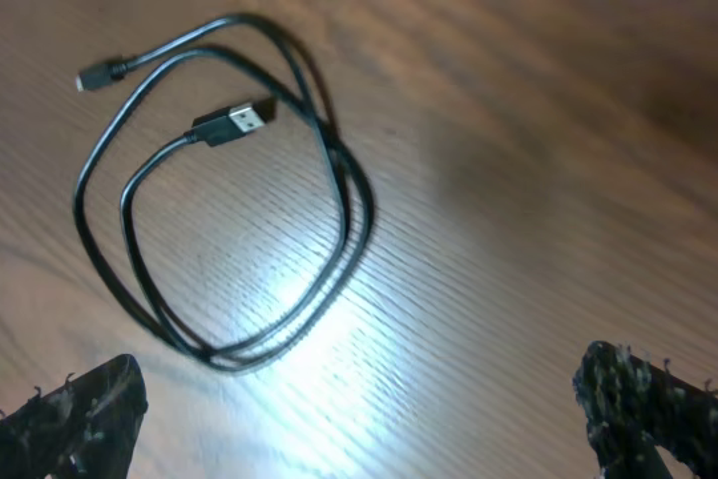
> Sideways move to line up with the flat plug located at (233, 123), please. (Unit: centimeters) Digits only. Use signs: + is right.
-5.4
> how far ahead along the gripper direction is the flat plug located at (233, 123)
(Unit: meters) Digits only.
0.129
